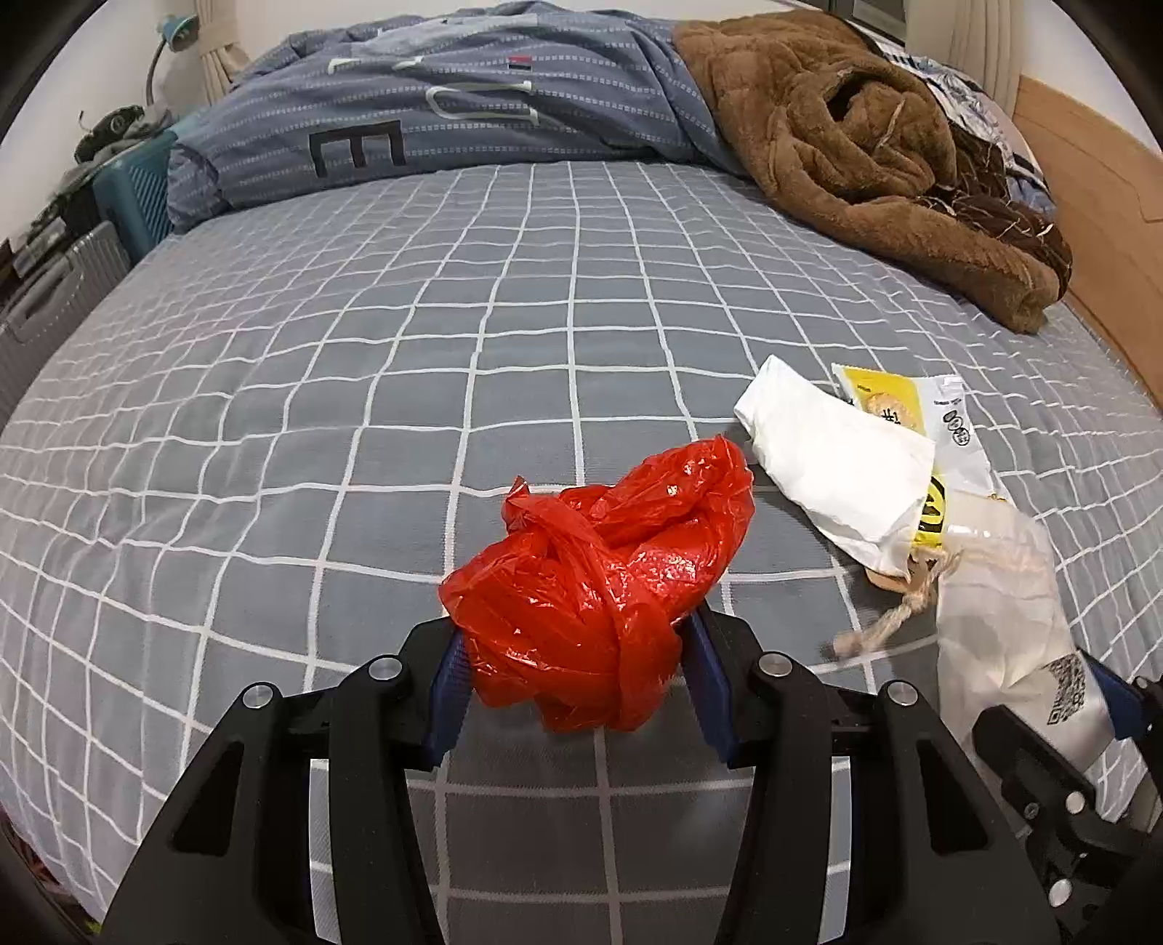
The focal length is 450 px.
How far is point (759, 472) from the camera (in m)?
0.18
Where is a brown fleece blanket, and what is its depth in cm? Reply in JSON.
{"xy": [845, 139], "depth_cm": 36.1}
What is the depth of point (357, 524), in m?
0.16
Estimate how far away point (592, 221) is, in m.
0.37
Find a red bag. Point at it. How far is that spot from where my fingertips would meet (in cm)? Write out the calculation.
Where the fingertips would meet: at (577, 594), depth ≈ 13.1 cm
Red bag: at (567, 608), depth ≈ 8.5 cm
Ahead = object depth - fingertip depth = 8.5 - 13.1 = -4.6 cm
Right of the fingertips ≈ -0.2 cm
Down from the fingertips ≈ -0.9 cm
Distance = √(ahead² + right² + down²) = √((-4.6)² + (-0.2)² + (-0.9)²) = 4.7 cm
